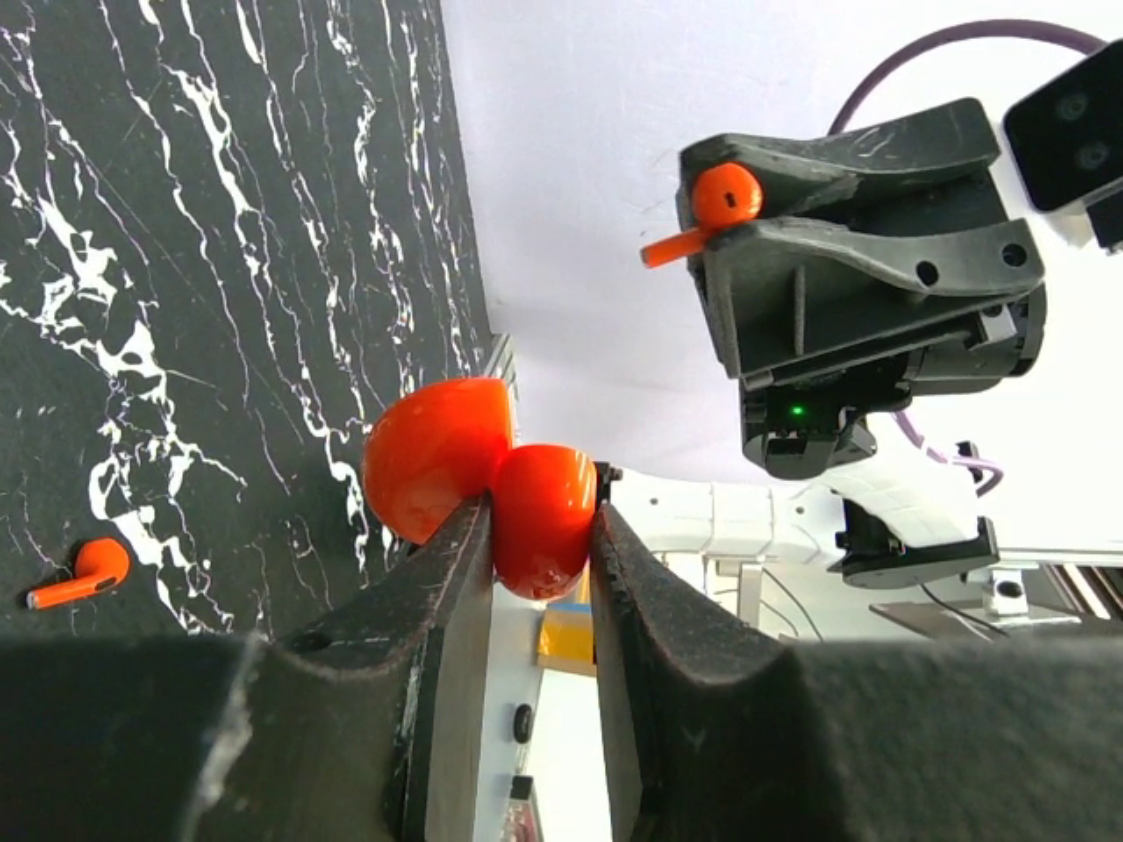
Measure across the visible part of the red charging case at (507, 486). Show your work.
True size ≈ 4.9 cm
Edge pixels: (378, 423), (591, 527)
Size in pixels = sqrt((591 - 378)^2 + (527 - 423)^2) = 237 px
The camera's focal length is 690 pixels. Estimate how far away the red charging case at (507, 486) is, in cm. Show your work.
Depth = focal length * true size / size in pixels = 690 * 4.9 / 237 = 14.3 cm
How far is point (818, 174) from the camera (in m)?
0.19
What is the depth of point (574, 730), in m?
1.08
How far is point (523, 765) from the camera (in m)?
0.94
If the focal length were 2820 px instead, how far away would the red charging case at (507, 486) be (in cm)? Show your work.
Depth = focal length * true size / size in pixels = 2820 * 4.9 / 237 = 58.3 cm
